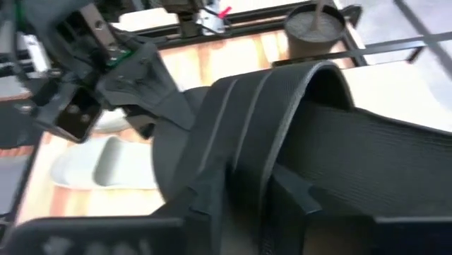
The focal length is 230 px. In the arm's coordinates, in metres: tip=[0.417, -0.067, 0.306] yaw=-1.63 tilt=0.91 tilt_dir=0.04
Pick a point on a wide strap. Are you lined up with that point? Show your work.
Wide strap: at (251, 180)
Spot straight below the gripper: (247, 165)
Offset right in the image ≈ 0.002 m
Offset up in the image ≈ -0.011 m
Image right, in the arm's axes = (cos(yaw), sin(yaw)) = (cos(-1.63), sin(-1.63)) = (-0.059, -0.998)
Image up, in the arm's axes = (-sin(yaw), cos(yaw)) = (0.998, -0.059)
Move = offset right * image right + offset up * image up = 0.002 * (-0.059, -0.998) + (-0.011) * (0.998, -0.059) = (-0.011, -0.001) m
Target = tip + move = (0.417, -0.067) + (-0.011, -0.001) = (0.406, -0.068) m
Length of the move = sqrt((-0.011)^2 + (-0.001)^2) = 0.011 m
Lined up (within 0.02 m)? 0.011 < 0.02, so yes
